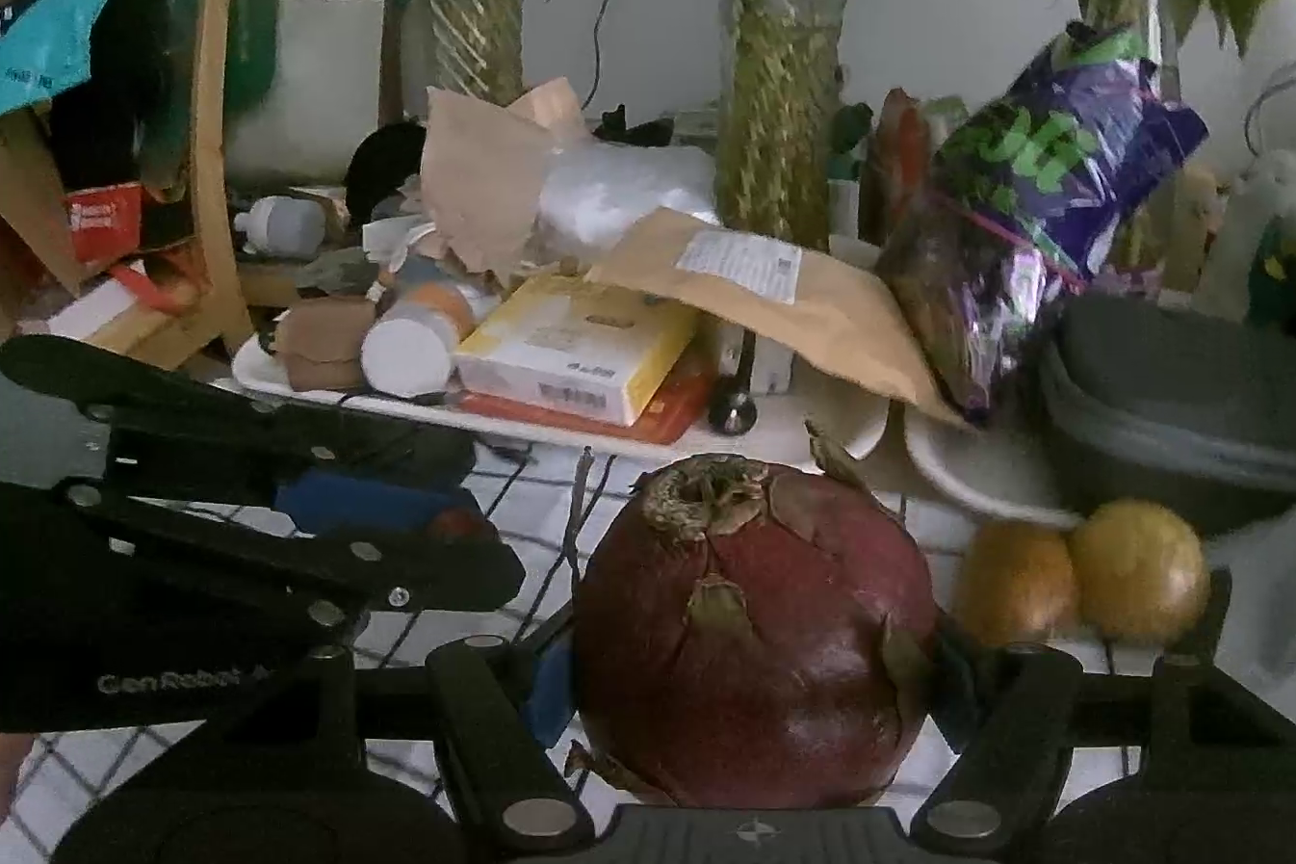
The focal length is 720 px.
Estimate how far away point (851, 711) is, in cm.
9.9
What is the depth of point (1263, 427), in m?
0.253
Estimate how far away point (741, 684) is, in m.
0.098
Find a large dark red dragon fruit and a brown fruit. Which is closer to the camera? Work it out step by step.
Large dark red dragon fruit: at (755, 612), depth ≈ 10.1 cm
Brown fruit: at (1140, 564), depth ≈ 24.1 cm
Depths: 10.1 < 24.1
Closer: large dark red dragon fruit
